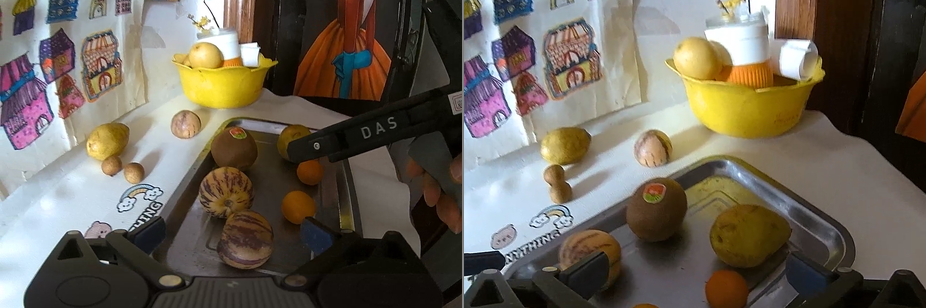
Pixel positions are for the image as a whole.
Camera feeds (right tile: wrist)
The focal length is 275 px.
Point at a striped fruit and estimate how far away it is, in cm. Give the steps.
Position in the image: (653, 153)
Edges: (633, 153), (671, 144)
Apparent size = √((671 − 633)² + (153 − 144)²) = 39 px
True size ≈ 4.7 cm
Depth = focal length × true size ÷ apparent size = 275 × 4.7 ÷ 39 = 33.1 cm
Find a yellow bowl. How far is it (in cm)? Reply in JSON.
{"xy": [746, 107], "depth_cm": 30.7}
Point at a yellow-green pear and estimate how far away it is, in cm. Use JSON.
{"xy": [747, 235], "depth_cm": 20.0}
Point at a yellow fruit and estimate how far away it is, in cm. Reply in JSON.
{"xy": [566, 145], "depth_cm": 32.7}
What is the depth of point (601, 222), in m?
0.27
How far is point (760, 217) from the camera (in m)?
0.21
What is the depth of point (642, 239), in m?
0.26
